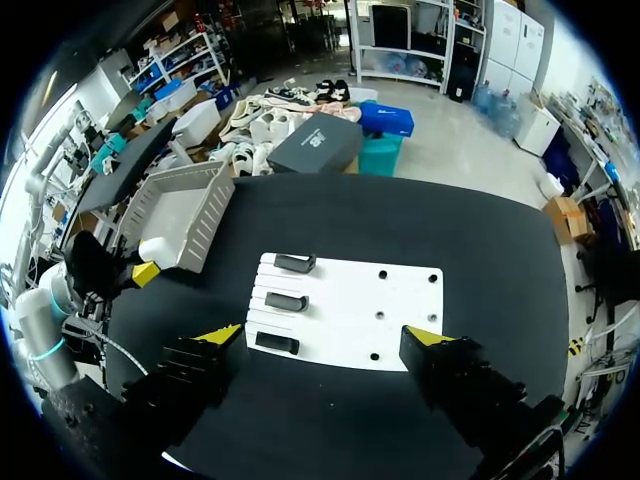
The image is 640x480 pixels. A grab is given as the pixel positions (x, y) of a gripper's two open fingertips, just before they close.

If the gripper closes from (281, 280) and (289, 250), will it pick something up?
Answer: Yes

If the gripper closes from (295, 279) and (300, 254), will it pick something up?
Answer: Yes

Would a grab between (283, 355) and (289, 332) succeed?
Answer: Yes

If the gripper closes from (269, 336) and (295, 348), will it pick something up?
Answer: No

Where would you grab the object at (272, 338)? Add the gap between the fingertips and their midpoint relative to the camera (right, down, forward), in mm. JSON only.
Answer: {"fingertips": [[278, 356], [283, 328]], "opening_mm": 42, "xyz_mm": [-62, 132, 278]}

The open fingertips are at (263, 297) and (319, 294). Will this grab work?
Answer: Yes

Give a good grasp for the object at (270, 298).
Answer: [[287, 318], [292, 290]]

